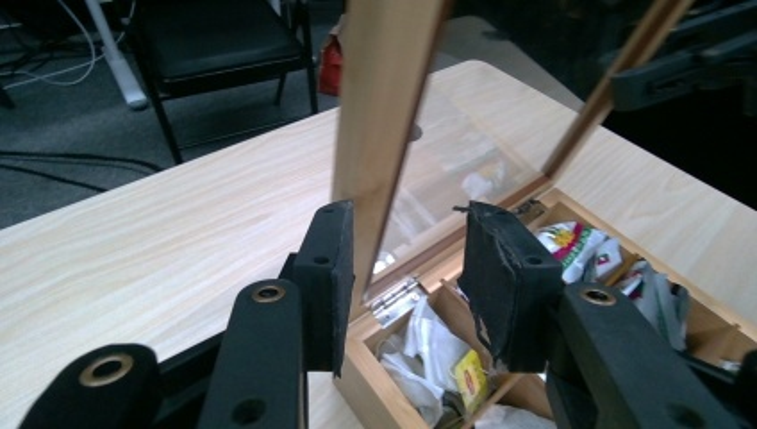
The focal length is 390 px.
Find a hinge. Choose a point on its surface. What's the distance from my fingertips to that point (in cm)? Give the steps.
Where the fingertips would meet: pixel (411, 240), depth ≈ 11.4 cm
Hinge: pixel (399, 301), depth ≈ 24.3 cm
Ahead = object depth − fingertip depth = 24.3 − 11.4 = 12.9 cm
Right of the fingertips ≈ 0.3 cm
Down from the fingertips ≈ 4.7 cm
Total distance = √(ahead² + right² + down²) = √(12.9² + 0.3² + 4.7²) = 13.7 cm
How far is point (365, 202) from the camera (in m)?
0.15
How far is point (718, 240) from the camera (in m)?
0.41
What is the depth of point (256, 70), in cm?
101.9
